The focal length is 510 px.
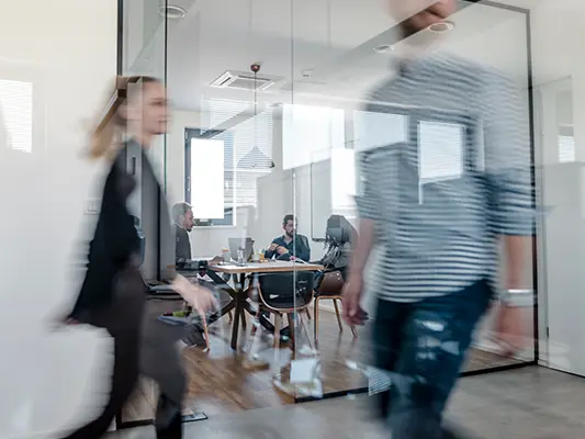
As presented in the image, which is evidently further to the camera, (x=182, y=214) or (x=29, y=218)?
(x=182, y=214)

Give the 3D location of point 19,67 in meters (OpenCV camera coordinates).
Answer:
(-1.24, -0.69, 2.33)

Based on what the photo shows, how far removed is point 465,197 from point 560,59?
288cm

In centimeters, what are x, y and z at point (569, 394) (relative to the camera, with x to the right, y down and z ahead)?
(159, 101, 294)

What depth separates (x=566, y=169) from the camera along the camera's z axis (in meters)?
3.31

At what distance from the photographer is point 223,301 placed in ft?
12.7

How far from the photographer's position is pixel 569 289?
3.37m

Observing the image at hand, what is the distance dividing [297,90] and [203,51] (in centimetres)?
88

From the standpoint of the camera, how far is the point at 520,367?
128 inches

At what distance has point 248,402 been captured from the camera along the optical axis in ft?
9.62

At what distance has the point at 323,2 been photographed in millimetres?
3448

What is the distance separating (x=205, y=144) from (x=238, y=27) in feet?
3.13

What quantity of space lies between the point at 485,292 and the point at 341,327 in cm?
179

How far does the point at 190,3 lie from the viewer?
3548mm

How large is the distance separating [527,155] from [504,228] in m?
0.18

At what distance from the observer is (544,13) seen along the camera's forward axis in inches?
136

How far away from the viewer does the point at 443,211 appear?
1044mm

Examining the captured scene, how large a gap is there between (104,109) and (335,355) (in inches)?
82.8

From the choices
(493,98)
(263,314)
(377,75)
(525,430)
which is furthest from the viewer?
(263,314)

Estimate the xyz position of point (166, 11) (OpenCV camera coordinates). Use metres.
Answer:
(-0.79, -1.31, 3.23)

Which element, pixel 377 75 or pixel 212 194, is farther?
pixel 212 194

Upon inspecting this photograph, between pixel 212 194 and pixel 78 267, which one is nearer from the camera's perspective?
pixel 78 267

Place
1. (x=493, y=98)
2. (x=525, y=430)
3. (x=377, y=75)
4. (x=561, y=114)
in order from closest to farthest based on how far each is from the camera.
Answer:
1. (x=493, y=98)
2. (x=377, y=75)
3. (x=525, y=430)
4. (x=561, y=114)
